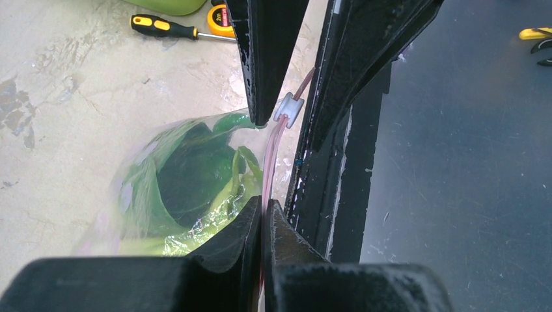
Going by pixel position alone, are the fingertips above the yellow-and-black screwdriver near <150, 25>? no
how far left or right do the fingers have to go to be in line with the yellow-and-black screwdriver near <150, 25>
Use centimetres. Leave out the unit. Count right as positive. -20
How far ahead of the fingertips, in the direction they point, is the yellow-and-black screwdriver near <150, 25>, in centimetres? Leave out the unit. 37
